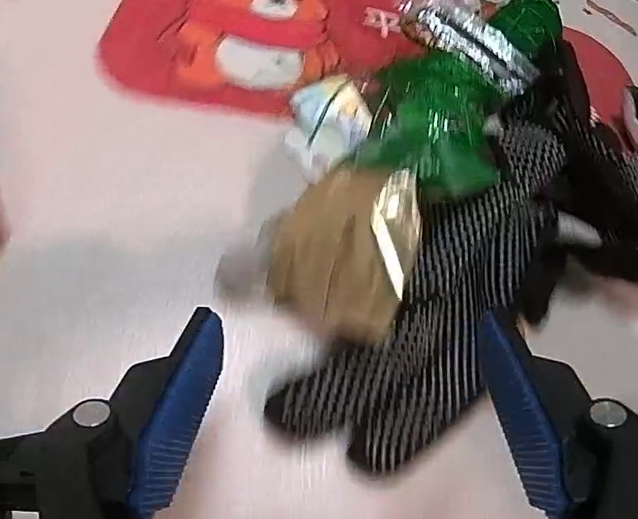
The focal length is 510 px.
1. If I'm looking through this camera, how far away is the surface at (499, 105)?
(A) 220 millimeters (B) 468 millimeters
A
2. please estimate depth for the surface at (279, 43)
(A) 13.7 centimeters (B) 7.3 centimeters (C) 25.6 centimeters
C
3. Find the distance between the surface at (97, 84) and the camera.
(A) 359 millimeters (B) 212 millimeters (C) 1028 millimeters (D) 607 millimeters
B
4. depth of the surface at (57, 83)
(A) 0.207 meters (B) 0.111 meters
A
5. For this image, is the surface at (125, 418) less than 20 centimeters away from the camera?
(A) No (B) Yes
B
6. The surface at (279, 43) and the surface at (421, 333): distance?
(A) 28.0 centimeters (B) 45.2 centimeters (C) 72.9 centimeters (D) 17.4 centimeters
D
